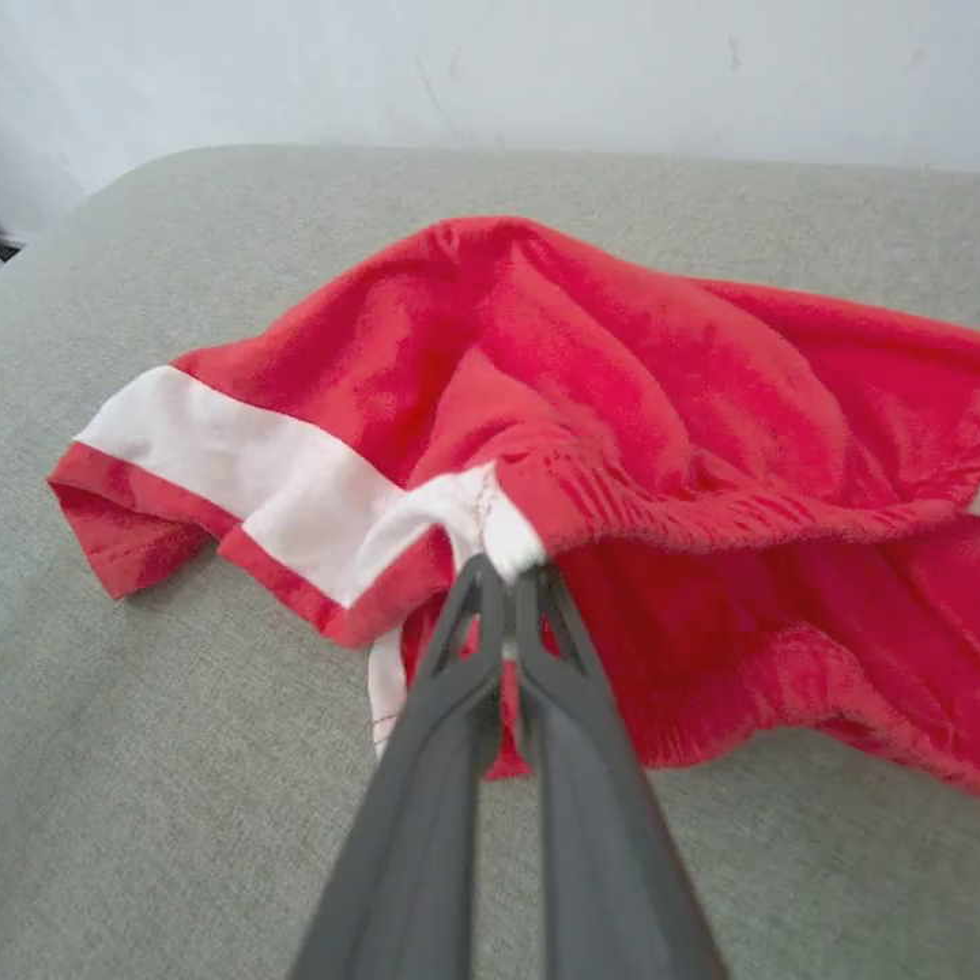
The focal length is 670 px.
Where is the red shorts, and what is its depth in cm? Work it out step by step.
Position in the image: (707, 410)
Endpoints: (660, 768), (703, 279)
Span in the image = √((703 − 660)² + (768 − 279)²) = 491 px
Actual span ≈ 12.3 cm
Distance = focal length × actual span / span in the image = 670 × 12.3 / 491 = 16.8 cm
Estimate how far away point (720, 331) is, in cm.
16.9
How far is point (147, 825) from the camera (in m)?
0.186
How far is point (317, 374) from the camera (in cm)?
20.9
